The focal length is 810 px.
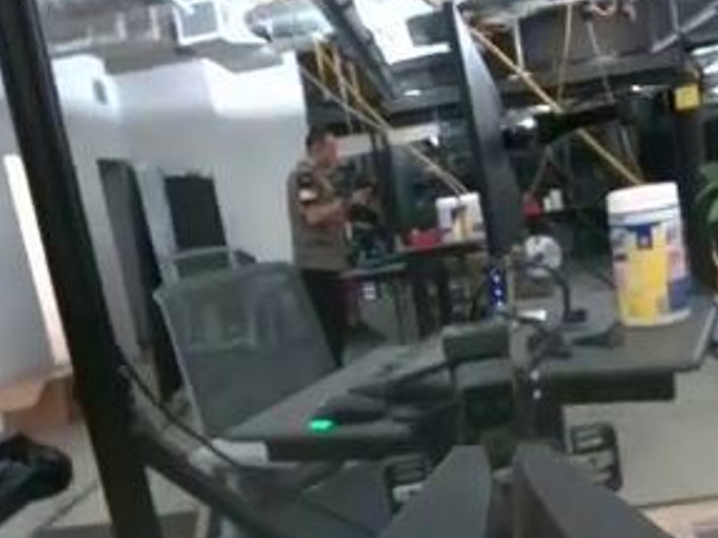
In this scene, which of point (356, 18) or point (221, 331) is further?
point (356, 18)

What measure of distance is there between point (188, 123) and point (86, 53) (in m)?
0.77

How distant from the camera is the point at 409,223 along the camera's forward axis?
4.30 m

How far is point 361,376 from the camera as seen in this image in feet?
4.86

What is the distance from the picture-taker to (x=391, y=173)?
439.7 cm

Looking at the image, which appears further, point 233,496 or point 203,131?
point 203,131

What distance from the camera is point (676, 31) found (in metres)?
5.34

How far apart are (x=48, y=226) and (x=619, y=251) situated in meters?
0.84

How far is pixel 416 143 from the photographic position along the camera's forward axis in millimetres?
4617

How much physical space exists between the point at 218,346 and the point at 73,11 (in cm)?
379.5

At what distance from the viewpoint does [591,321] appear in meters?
1.30

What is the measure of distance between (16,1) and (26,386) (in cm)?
515.7

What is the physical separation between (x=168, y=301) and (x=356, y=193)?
2538 mm

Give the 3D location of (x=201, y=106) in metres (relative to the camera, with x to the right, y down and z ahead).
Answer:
(-1.021, -1.058, 5.575)

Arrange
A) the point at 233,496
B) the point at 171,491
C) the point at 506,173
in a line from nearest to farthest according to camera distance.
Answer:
the point at 233,496 < the point at 171,491 < the point at 506,173

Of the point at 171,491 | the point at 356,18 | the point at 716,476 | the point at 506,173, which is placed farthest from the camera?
the point at 356,18

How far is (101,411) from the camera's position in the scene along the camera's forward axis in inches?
30.34

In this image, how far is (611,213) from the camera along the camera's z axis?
125.6 centimetres

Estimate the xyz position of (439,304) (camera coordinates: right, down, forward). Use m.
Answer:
(0.416, 0.184, 4.126)

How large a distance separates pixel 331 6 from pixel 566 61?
194.5 cm

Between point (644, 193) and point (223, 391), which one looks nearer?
point (644, 193)

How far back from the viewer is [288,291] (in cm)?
230.0

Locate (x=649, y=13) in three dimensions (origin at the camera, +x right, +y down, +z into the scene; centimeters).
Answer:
(193.4, -168.6, 538.9)
